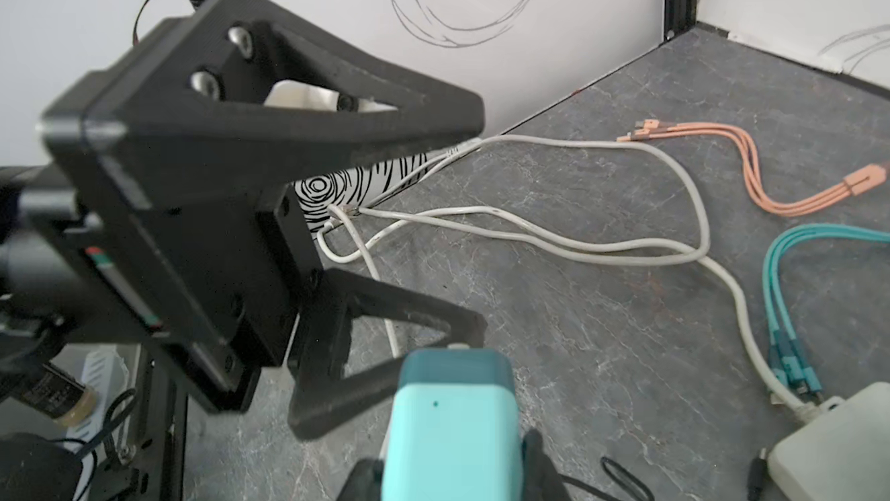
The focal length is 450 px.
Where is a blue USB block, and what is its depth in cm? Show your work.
Location: (455, 467)
Edges: (381, 487), (521, 487)
Span in pixels = 521 - 381 = 140 px
True span ~ 2.3 cm
Depth = focal length * true span / span in pixels = 450 * 2.3 / 140 = 7.4 cm
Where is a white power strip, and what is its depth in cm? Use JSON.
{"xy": [844, 465], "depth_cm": 23.3}
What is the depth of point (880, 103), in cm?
41.7
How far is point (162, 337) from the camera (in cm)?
12.7
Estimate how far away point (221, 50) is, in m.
0.11
